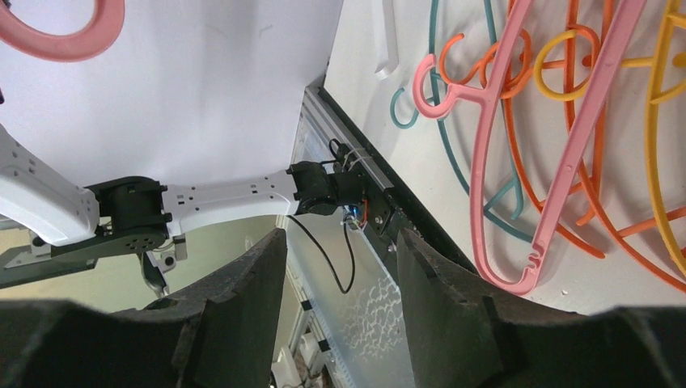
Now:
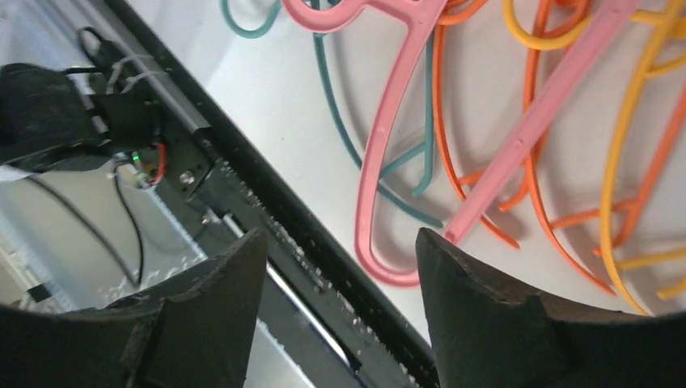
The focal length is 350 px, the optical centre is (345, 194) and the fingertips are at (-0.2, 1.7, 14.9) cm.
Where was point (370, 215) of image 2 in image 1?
[481, 235]
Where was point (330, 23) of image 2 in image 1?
[440, 113]
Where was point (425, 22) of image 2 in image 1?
[491, 99]
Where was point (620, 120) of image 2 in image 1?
[645, 139]
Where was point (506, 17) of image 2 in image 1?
[537, 86]
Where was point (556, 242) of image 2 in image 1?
[630, 249]
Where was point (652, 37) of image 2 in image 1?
[650, 75]
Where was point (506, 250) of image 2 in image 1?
[595, 261]
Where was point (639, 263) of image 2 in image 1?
out of view
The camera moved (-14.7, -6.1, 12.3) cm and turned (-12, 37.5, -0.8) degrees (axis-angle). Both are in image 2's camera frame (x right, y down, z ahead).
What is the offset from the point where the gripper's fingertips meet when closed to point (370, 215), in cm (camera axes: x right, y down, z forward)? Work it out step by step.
Match in image 1: (481, 235)
Lens distortion: small
Corrected for the turn = (481, 235) rotated by (12, -37.5, 0.8) degrees = (242, 159)
Disparity in x = 242 - 370 = -128 px
Pixels from centre = 242 - 345 = -103 px
Depth = (focal length * move right - pixels from centre * move ahead) / disparity = (350 * (-14.7) - (-103) * 12.3) / (-128) = (-5145 - (-1266.9)) / (-128) = -3878.1 / (-128) = 30.3 cm
Right of the camera = (x - centre x) * depth / focal length = (370 - 345) * 30.3 / 350 = 2.2 cm
Down from the camera = (y - centre y) * depth / focal length = (215 - 194) * 30.3 / 350 = 1.8 cm
From the fingertips = (right, down, depth) - fingertips = (2.2, 1.8, 30.3) - (-0.2, 1.7, 14.9) = (2.4, 0.1, 15.4) cm
Between the fingers? no
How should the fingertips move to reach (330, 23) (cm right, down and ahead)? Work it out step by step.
Match in image 1: (440, 113)
Lens distortion: small
Corrected for the turn = (440, 113) rotated by (12, -37.5, 0.8) degrees = (200, 22)
Disparity in x = 200 - 330 = -130 px
Pixels from centre = 200 - 345 = -145 px
Depth = (focal length * move right - pixels from centre * move ahead) / disparity = (350 * (-14.7) - (-145) * 12.3) / (-130) = (-5145 - (-1783.5)) / (-130) = -3361.5 / (-130) = 25.9 cm
Right of the camera = (x - centre x) * depth / focal length = (330 - 345) * 25.9 / 350 = -1.1 cm
Down from the camera = (y - centre y) * depth / focal length = (23 - 194) * 25.9 / 350 = -12.7 cm
From the fingertips = (right, down, depth) - fingertips = (-1.1, -12.7, 25.9) - (-0.2, 1.7, 14.9) = (-0.9, -14.4, 11.0) cm
Between the fingers? no
